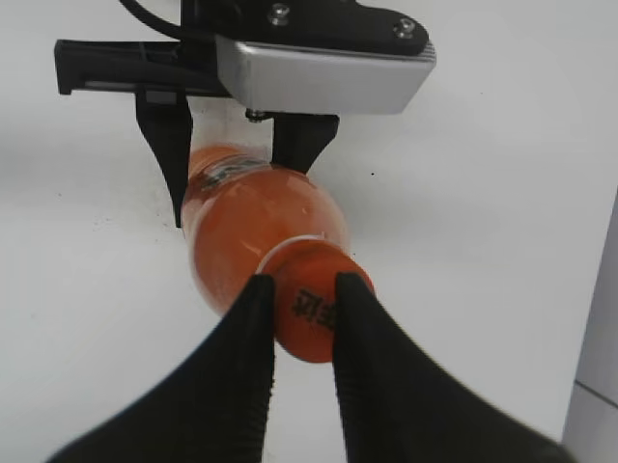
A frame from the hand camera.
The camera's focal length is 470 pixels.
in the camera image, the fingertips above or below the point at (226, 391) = above
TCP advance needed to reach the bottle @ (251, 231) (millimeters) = 28
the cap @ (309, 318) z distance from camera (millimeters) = 112
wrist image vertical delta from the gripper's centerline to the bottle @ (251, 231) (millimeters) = up 9
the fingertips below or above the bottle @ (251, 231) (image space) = below
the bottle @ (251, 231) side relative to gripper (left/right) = left
